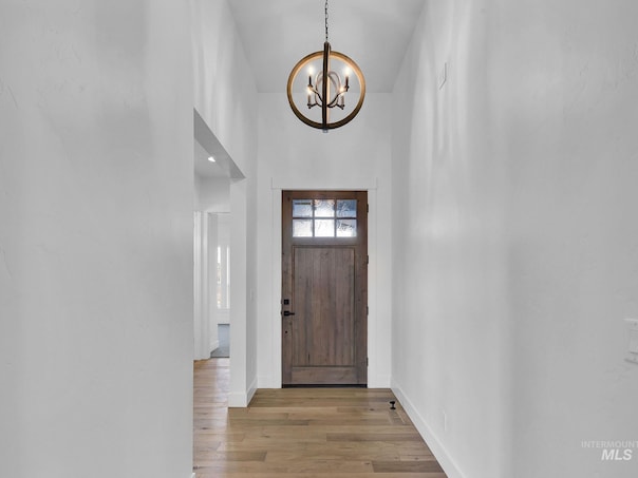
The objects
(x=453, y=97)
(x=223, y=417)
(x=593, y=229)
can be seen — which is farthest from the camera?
(x=223, y=417)

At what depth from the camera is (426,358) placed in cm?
363

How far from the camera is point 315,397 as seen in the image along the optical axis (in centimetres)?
487

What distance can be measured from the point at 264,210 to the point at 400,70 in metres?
2.11

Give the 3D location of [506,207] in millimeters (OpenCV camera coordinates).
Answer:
(852, -144, 2125)

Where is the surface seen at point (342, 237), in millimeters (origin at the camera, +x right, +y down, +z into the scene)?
(276, -12, 5423)

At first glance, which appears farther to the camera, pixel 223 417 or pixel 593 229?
pixel 223 417

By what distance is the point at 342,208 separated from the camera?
5.47 metres

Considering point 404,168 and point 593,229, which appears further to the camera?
point 404,168

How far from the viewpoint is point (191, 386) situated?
8.22 feet

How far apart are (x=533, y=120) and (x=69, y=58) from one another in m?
1.64

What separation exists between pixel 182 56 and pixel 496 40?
1.55m

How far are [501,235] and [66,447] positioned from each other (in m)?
1.87

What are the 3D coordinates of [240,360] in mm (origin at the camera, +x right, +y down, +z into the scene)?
(-761, 1175, 4518)

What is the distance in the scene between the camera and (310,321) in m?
5.36

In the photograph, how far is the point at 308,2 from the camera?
11.8ft

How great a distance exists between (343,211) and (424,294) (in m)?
1.99

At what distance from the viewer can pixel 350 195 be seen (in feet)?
17.9

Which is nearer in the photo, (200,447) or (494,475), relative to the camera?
(494,475)

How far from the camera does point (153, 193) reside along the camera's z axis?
1.92 meters

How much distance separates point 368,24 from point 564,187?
9.40 ft

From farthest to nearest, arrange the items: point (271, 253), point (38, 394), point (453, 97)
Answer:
1. point (271, 253)
2. point (453, 97)
3. point (38, 394)

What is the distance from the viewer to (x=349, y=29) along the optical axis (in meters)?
4.00
